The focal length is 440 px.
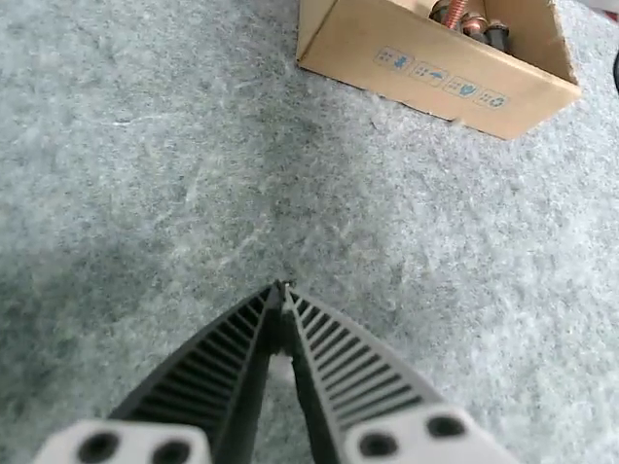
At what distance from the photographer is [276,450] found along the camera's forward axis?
0.16m

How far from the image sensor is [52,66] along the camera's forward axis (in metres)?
0.18

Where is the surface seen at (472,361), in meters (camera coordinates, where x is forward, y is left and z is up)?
(0.211, -0.078, -0.062)

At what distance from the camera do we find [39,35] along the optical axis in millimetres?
184

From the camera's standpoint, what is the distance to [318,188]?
213 mm

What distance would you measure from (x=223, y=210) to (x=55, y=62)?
9.2 centimetres

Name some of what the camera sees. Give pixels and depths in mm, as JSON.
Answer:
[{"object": "box", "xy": [426, 70], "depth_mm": 234}]

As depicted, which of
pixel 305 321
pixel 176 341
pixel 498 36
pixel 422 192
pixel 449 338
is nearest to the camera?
pixel 305 321

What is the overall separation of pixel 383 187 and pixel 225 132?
0.09 metres

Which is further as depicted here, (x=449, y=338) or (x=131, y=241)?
(x=449, y=338)

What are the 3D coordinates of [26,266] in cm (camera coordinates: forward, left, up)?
(15.0, 9.6, -1.2)

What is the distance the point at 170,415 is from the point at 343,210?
0.472 feet

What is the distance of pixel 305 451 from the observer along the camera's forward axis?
0.16m

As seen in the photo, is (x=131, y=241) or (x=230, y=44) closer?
(x=131, y=241)

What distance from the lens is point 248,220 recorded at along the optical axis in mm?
191

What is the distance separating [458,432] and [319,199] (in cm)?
14.5

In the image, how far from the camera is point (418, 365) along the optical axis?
0.20 metres

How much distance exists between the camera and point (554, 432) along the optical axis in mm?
215
